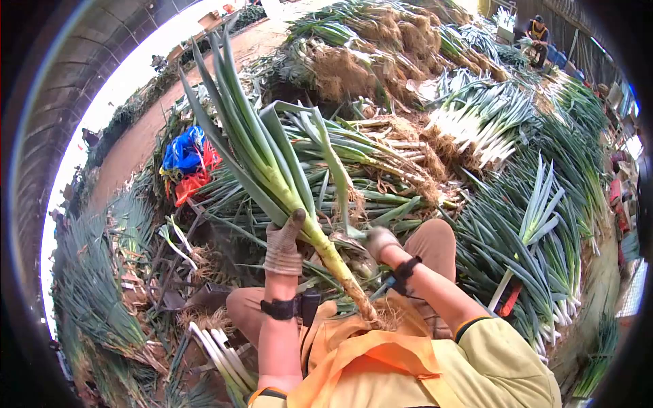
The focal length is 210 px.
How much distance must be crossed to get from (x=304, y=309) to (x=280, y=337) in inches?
2.70

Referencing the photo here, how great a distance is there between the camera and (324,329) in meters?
0.456

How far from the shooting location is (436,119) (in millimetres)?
1122

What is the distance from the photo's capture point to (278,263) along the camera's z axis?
0.315 metres

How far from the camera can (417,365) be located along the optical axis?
17.5 cm

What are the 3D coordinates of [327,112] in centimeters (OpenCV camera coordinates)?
(-4.5, -63.7, 126.2)

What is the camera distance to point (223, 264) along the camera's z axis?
1.076m

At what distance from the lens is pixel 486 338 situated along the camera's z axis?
188 millimetres

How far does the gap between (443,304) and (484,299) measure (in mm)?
330

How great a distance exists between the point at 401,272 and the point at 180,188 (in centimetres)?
119.4

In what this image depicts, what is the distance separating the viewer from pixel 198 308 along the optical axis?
704 millimetres

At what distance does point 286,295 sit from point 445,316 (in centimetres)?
30.4

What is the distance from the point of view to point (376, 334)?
293mm

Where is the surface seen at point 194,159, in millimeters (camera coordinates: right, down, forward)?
(-786, -288, 970)

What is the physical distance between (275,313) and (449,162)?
1.202 m

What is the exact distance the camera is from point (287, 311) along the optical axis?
1.042ft

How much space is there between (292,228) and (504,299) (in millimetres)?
695

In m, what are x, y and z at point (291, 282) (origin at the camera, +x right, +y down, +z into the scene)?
(-0.074, 0.126, 0.346)
